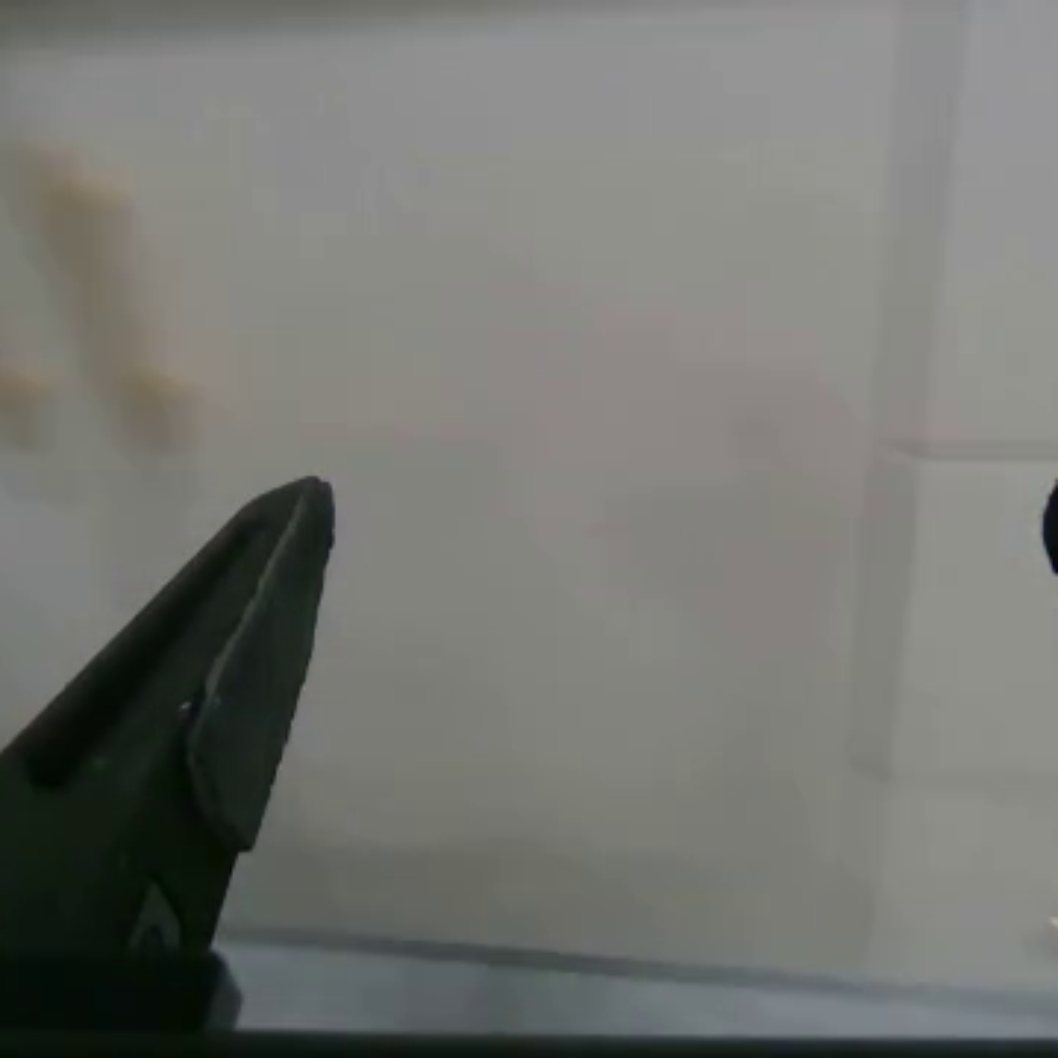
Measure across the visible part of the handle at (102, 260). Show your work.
Actual span ≈ 13.1 cm
Opposite edges: (68, 156), (157, 427)
Span in the image = √((157 − 68)² + (427 − 156)²) = 285 px
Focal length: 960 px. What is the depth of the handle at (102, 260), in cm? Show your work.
Distance = focal length × actual span ÷ span in the image = 960 × 13.1 ÷ 285 = 44.1 cm
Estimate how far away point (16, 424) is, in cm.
50.0
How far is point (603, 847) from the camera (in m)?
0.646
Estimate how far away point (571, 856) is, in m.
0.660
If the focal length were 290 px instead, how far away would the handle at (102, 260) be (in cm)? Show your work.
Distance = focal length × actual span ÷ span in the image = 290 × 13.1 ÷ 285 = 13.3 cm
